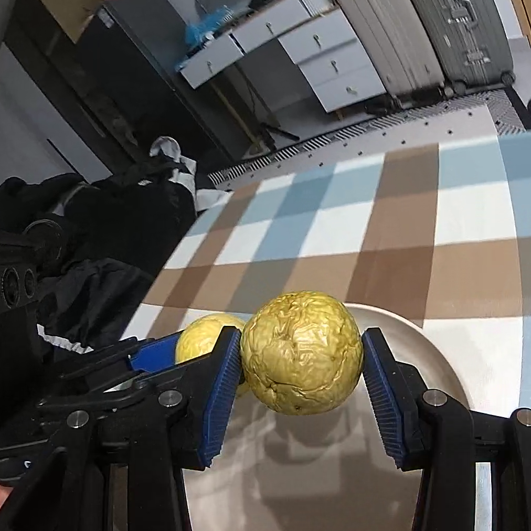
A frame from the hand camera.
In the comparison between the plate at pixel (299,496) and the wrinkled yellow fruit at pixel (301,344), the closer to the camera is the wrinkled yellow fruit.
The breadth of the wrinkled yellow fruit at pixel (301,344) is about 4.3 cm.
